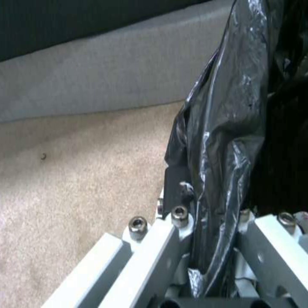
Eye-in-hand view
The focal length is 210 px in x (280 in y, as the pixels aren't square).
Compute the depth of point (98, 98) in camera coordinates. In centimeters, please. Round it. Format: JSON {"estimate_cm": 54}
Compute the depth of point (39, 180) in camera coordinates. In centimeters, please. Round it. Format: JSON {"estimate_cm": 49}
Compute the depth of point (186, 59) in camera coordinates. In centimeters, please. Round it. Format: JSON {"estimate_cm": 47}
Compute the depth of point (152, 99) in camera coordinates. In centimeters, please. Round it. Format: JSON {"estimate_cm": 54}
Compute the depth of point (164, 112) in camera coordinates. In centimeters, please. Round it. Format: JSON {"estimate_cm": 53}
